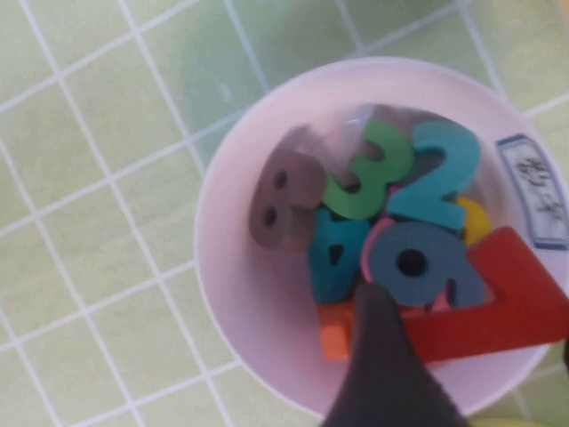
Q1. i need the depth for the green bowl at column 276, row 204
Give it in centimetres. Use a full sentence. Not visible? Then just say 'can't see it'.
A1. can't see it

Q2. depth of the spot at column 455, row 366
Give it in centimetres. Use a full sentence.
A2. From the lens, the spot at column 455, row 366 is about 18.9 cm away.

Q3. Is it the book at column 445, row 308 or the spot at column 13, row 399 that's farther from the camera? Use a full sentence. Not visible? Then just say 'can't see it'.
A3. can't see it

Q4. How far back from the lens is the spot at column 78, row 302? Give it in centimetres. Use a full sentence.
A4. The estimated depth of the spot at column 78, row 302 from the camera is 25.8 cm.

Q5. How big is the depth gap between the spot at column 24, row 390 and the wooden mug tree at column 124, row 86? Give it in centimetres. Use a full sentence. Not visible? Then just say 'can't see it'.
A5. can't see it

Q6. Find a bowl. Give the pixel, then the depth in centimetres. Not visible? Then just say 'can't see it'.
A6. column 241, row 268, 21.5 cm

